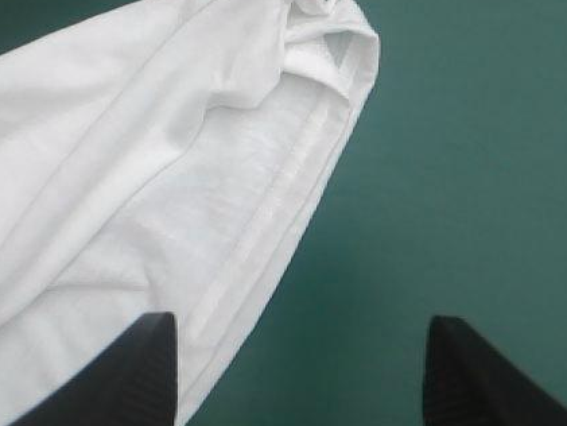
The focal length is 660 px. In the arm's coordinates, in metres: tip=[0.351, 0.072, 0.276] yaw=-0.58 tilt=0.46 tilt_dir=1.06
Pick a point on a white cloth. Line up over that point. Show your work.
White cloth: pixel (131, 165)
Spot straight below the gripper: (307, 294)
Error right in the image ≈ -0.082 m
Error up in the image ≈ 0.058 m
Image right, in the arm's axes = (cos(yaw), sin(yaw)) = (cos(-0.58), sin(-0.58)) = (0.836, -0.548)
Image up, in the arm's axes = (-sin(yaw), cos(yaw)) = (0.548, 0.836)
Move = error right × image right + error up × image up = -0.082 × (0.836, -0.548) + 0.058 × (0.548, 0.836) = (-0.037, 0.093) m
Goal = tip + move = (0.351, 0.072) + (-0.037, 0.093) = (0.314, 0.165) m
Distance to move = √((-0.037)² + 0.093²) = 0.100 m
Lined up before the move (within 0.02 m)? 0.100 ≥ 0.02, so no
